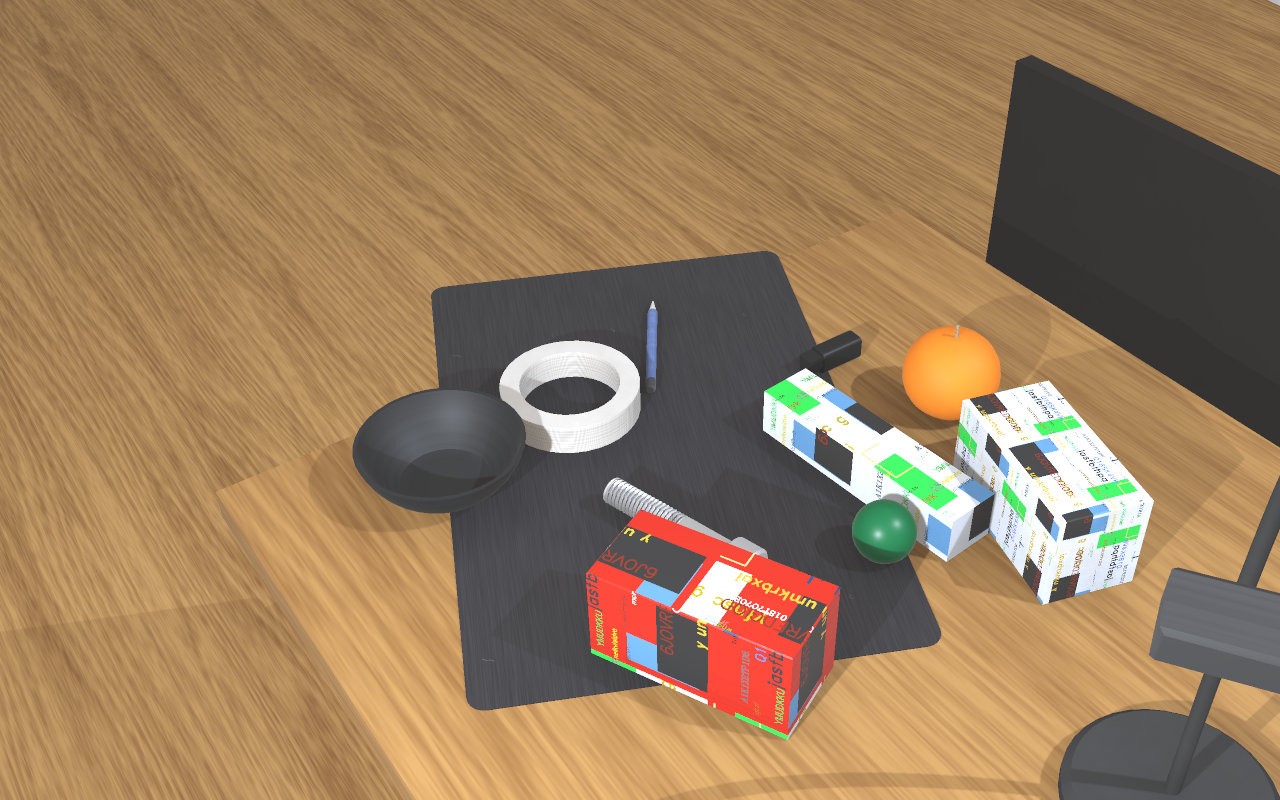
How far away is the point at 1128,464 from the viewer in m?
1.031

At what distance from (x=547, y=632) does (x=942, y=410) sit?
1.107ft

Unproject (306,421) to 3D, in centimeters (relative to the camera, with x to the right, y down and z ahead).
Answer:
(-59.2, 3.8, 255.0)

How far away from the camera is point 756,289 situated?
121.2 centimetres

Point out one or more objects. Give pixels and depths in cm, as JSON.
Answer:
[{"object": "box", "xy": [877, 461], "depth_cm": 98.1}]

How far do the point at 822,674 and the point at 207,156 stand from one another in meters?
2.769

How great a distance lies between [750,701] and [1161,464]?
15.08 inches

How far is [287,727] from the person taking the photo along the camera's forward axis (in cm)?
202.4

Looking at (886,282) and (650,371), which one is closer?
(650,371)

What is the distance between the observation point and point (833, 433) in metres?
1.005

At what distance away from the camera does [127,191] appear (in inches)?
125.59

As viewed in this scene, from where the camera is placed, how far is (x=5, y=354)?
2.728m

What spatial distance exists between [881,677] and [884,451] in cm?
17.2

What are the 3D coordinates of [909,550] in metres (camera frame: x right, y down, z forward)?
(0.177, 0.099, 0.942)

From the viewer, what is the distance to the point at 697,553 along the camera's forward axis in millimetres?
869

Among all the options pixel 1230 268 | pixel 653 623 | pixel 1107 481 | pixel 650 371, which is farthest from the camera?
pixel 1230 268

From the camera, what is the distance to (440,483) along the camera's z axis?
1026 mm

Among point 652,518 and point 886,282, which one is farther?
point 886,282
